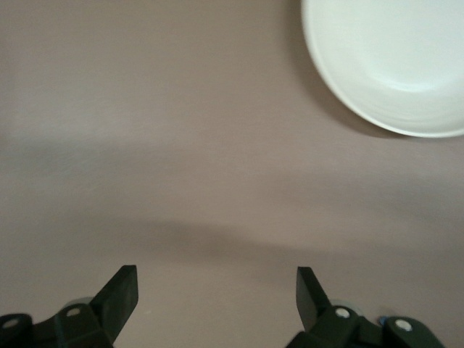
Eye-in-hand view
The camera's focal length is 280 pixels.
Find the left/right offset of the cream plate @ column 391, row 66 relative to the tips of the gripper. Report lengths in meters. 0.141 right
Advance the TCP 0.1 meters along its approach direction: would it remain short of the cream plate @ column 391, row 66? Yes or no? No
